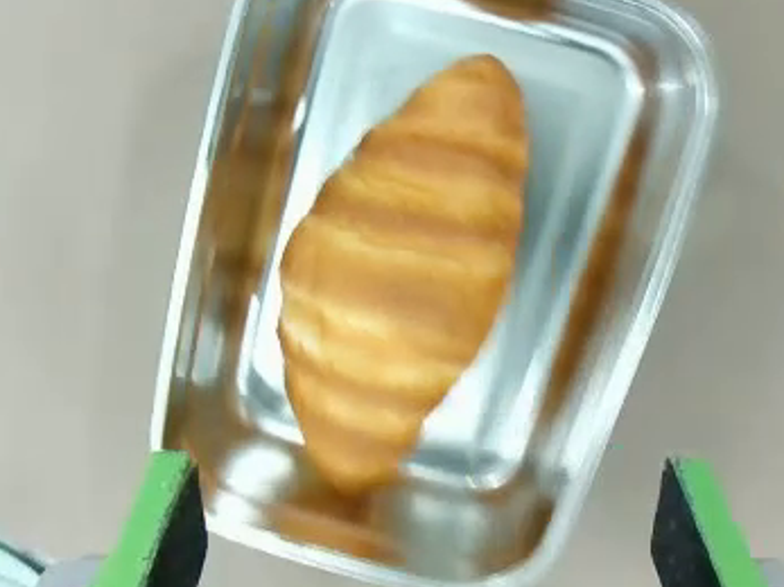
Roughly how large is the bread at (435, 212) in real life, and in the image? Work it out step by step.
True size ≈ 12.9 cm
Opposite edges: (300, 430), (516, 83)
Size in the image = sqrt((516 - 300)^2 + (430 - 83)^2) = 409 px
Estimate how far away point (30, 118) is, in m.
0.27
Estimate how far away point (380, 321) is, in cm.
23.1
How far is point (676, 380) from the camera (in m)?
0.28
